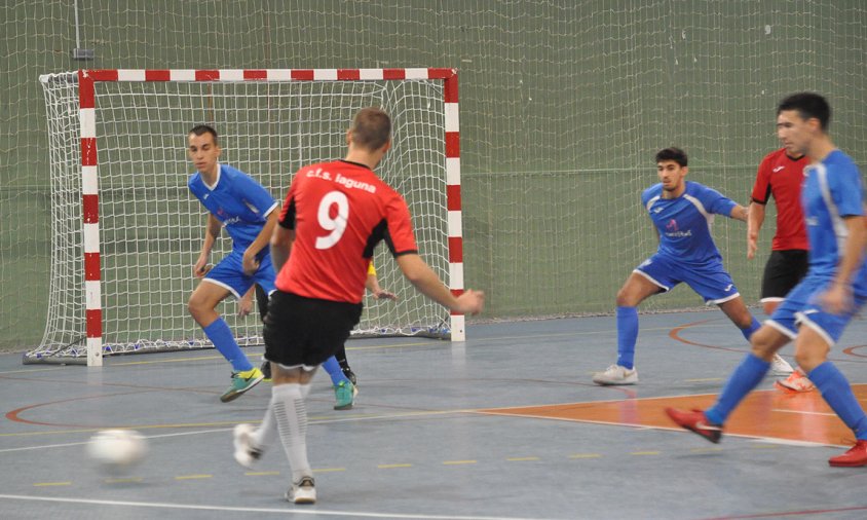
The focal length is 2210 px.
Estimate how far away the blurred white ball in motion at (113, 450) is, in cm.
1007.1
